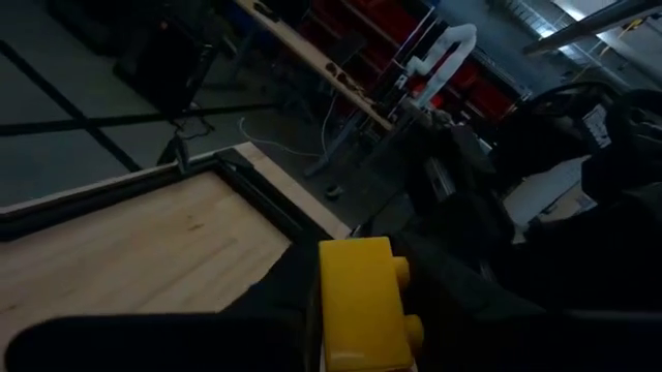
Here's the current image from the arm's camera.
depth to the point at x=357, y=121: 285.3 centimetres
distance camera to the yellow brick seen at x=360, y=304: 7.8 centimetres
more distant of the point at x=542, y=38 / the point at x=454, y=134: the point at x=542, y=38
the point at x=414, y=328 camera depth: 7.7 centimetres
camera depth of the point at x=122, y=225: 41.3 centimetres
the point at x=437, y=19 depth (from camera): 364.4 centimetres
